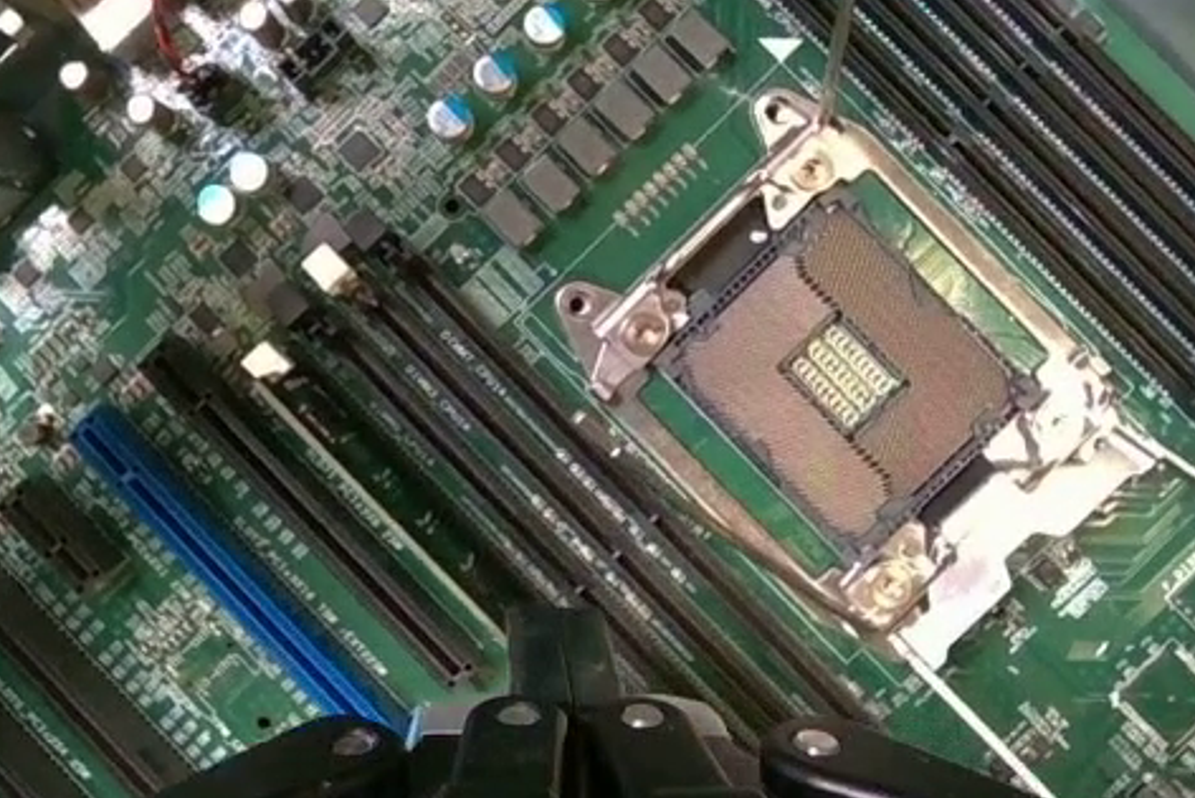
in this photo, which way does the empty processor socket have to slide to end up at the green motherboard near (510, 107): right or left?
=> Left.
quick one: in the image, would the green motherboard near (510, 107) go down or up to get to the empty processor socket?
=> Down.
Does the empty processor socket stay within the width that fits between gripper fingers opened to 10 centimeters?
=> Yes.
